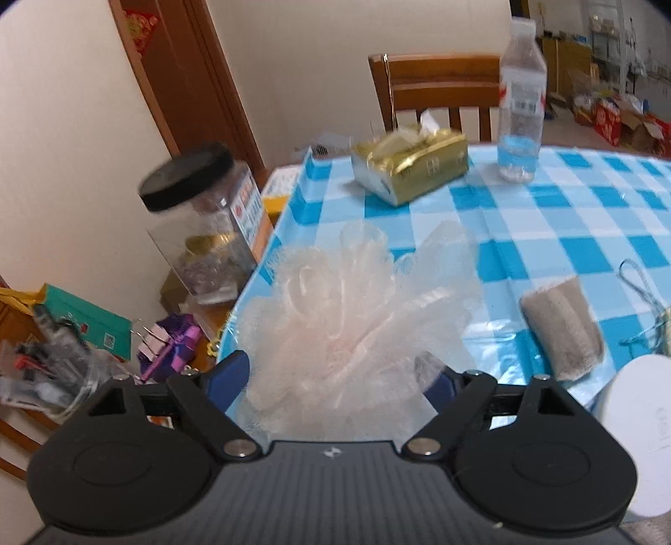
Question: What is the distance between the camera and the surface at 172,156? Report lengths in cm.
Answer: About 110.2 cm

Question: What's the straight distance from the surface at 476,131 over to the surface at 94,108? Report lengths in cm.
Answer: About 200.9 cm

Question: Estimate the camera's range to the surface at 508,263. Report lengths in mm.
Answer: About 266 mm

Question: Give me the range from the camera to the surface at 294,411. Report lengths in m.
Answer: About 0.125 m

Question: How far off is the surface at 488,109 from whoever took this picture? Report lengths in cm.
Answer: About 64.3 cm

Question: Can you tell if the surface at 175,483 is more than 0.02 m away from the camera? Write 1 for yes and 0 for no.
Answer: 1

